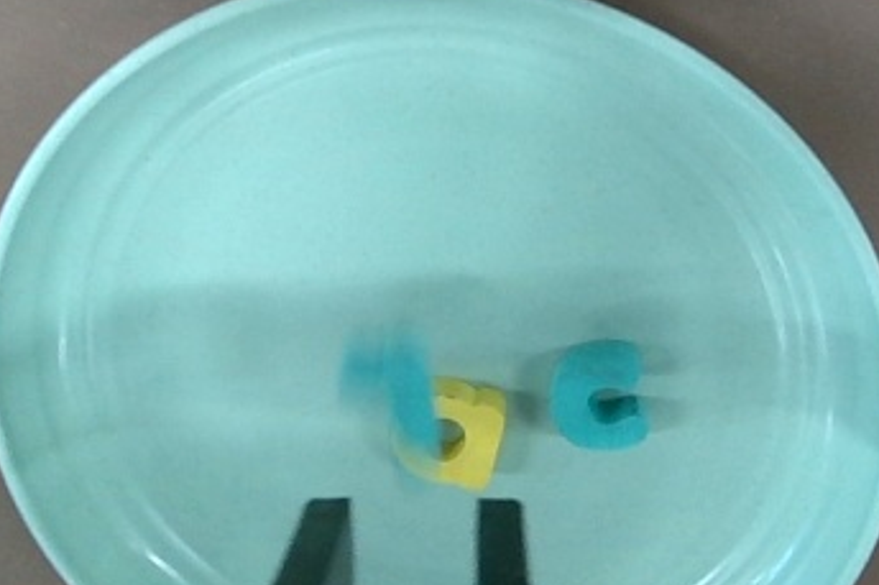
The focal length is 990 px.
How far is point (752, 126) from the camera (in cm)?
18.7
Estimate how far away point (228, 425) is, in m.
0.236
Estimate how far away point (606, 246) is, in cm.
21.3
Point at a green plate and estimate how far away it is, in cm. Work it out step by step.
Pixel: (484, 164)
Edge pixels: (14, 491), (854, 215)
Size in pixels = √((854 − 14)² + (491 − 215)²) = 884 px
Actual size ≈ 19.3 cm
Depth = focal length × actual size / size in pixels = 990 × 19.3 / 884 = 21.6 cm
